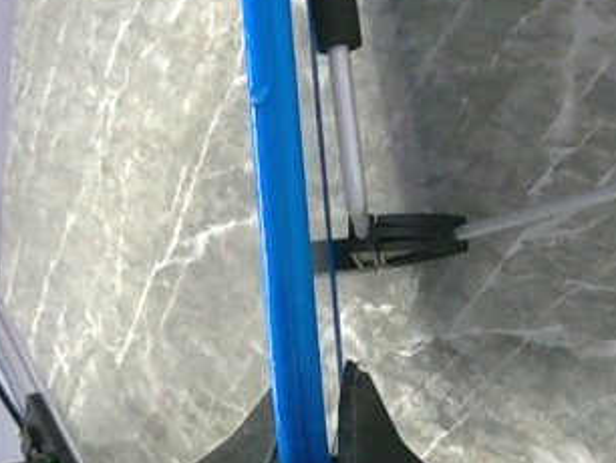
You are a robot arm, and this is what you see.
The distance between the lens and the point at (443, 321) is 293 millimetres.
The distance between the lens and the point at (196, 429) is 469 millimetres.
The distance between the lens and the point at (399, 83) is 308 millimetres.
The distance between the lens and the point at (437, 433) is 297 millimetres.
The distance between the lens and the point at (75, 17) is 599 millimetres.
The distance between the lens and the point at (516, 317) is 263 millimetres.
